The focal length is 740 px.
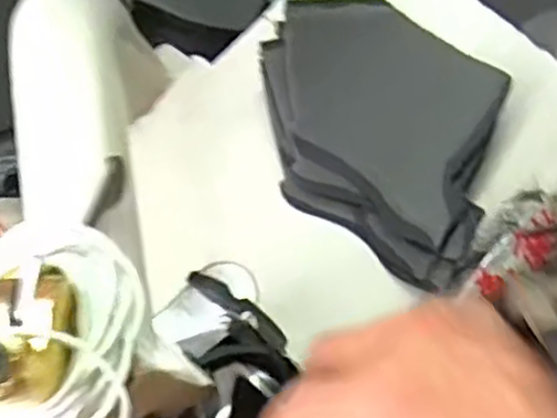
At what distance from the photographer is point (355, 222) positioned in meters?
0.382

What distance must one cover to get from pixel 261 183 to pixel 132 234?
13.2 centimetres

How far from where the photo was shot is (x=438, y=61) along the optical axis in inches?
15.42

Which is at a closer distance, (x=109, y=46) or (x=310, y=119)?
(x=109, y=46)

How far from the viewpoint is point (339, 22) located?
40.1cm

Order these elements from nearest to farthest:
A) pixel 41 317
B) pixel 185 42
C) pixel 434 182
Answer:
1. pixel 41 317
2. pixel 434 182
3. pixel 185 42

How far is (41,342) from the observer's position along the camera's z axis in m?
0.191

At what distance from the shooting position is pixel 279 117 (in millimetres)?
392

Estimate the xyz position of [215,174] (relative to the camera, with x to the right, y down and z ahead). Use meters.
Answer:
(-0.034, -0.019, 0.414)

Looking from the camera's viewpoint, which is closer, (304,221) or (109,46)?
(109,46)

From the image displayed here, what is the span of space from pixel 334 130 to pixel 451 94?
6.4cm

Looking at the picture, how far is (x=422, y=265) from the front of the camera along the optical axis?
0.364 m

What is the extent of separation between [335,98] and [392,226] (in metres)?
0.074

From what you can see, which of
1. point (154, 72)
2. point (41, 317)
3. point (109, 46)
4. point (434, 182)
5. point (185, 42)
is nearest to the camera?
point (41, 317)

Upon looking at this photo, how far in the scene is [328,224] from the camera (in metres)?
0.388

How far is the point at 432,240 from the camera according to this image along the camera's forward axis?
1.147 feet

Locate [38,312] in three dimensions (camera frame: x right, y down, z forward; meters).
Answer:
(-0.060, 0.026, 0.193)

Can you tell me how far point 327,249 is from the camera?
1.273 ft

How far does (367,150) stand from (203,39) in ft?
0.568

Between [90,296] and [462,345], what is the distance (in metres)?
0.122

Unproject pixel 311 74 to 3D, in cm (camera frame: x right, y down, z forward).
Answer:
(1.8, -7.1, 39.2)

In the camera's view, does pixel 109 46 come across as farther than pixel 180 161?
No

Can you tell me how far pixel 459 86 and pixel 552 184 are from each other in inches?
2.83
